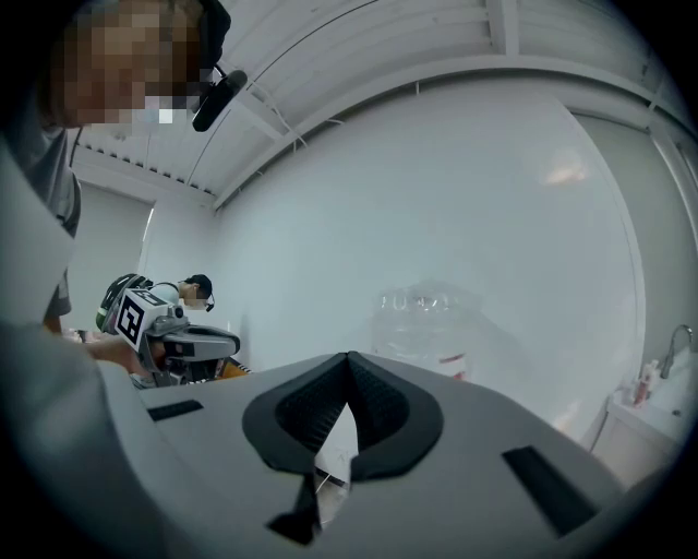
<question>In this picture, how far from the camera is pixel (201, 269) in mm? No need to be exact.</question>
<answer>Looks like 2028 millimeters.</answer>
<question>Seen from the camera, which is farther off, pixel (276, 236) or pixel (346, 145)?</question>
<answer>Pixel (276, 236), by depth.</answer>
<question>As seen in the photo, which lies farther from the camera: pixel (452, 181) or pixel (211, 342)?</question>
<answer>I think pixel (452, 181).</answer>
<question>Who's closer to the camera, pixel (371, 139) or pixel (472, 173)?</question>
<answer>It looks like pixel (472, 173) is nearer.</answer>
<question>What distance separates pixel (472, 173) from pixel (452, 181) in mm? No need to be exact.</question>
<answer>~113 millimeters</answer>
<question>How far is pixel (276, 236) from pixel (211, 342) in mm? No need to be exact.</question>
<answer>About 1180 millimeters, straight-line.</answer>
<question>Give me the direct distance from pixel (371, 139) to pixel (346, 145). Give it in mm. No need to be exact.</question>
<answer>roughly 192 millimeters</answer>
